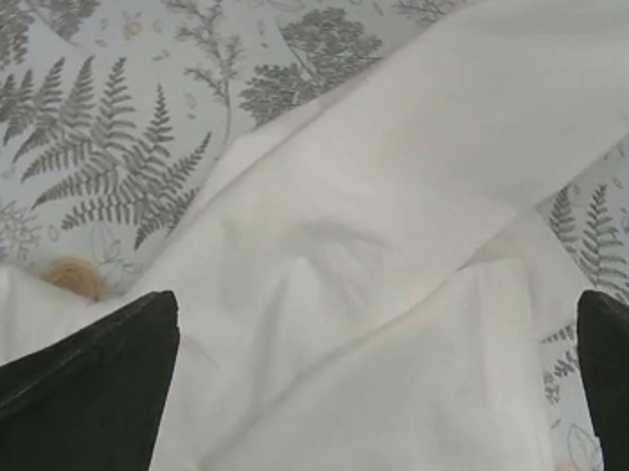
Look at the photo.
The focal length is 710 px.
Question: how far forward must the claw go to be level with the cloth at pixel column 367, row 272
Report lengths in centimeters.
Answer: About 12cm

